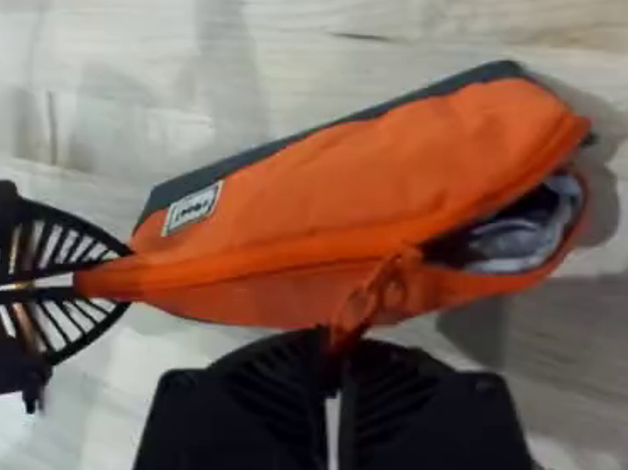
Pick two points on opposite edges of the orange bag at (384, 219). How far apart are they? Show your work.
True size ≈ 16.4 cm
Endpoints: (154, 303), (574, 151)
Size in the image = √((574 − 154)² + (303 − 151)²) = 447 px
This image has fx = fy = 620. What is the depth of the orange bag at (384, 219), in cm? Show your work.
Distance = focal length × true size / size in the image = 620 × 16.4 / 447 = 22.7 cm
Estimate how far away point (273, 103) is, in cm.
31.1
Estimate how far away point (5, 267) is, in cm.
26.3
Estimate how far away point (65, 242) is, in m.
0.277
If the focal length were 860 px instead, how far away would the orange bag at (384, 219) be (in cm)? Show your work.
Distance = focal length × true size / size in the image = 860 × 16.4 / 447 = 31.6 cm
